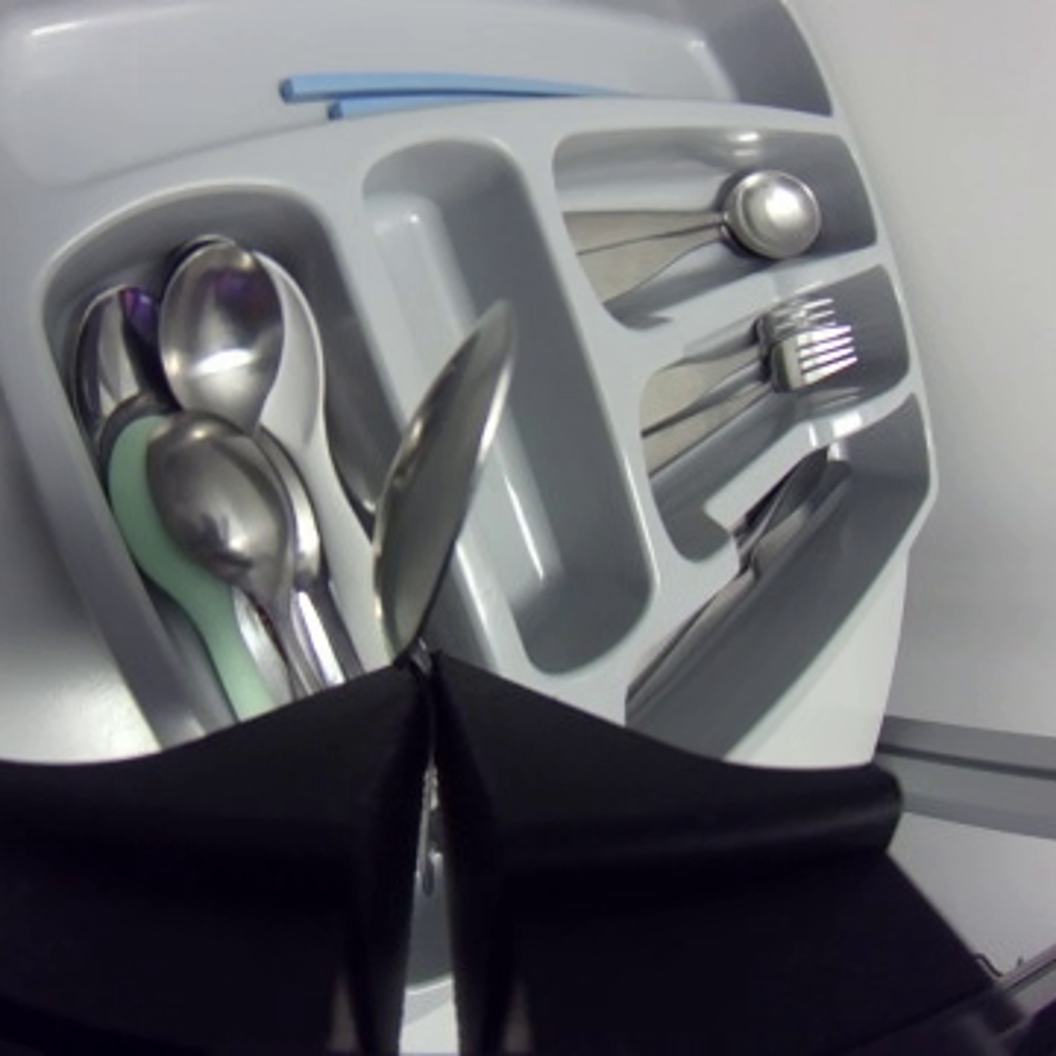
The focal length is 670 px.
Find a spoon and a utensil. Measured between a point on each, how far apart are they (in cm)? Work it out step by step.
Spoon: at (221, 500), depth ≈ 13.1 cm
Utensil: at (221, 309), depth ≈ 12.5 cm
Difference in the image plane ≈ 3.8 cm
Depth difference = 13.1 − 12.5 = 0.6 cm
Total distance = √(difference in the image plane² + depth difference²) = √(3.8² + 0.6²) = 3.8 cm
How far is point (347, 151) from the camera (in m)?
0.12
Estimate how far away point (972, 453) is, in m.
0.45
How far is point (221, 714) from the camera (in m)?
0.13
